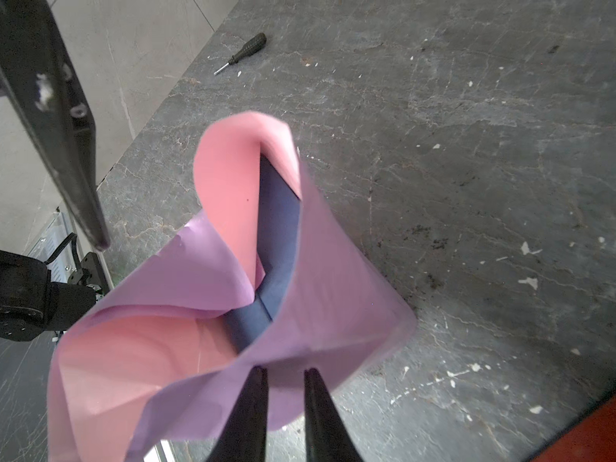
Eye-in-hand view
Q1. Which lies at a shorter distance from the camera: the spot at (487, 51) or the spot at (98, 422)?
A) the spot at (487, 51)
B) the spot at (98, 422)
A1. B) the spot at (98, 422)

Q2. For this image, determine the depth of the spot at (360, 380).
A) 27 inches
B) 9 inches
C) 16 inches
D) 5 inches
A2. B) 9 inches

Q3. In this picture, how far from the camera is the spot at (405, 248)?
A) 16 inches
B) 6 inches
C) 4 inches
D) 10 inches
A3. D) 10 inches

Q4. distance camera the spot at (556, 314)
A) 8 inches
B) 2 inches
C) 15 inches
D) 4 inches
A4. A) 8 inches

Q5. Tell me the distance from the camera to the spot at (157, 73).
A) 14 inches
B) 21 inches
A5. B) 21 inches

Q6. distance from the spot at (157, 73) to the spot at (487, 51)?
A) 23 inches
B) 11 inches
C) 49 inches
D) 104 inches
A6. A) 23 inches

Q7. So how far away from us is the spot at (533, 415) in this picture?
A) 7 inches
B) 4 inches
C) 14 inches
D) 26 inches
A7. A) 7 inches

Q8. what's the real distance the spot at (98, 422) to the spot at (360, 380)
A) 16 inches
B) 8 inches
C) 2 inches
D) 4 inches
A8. B) 8 inches

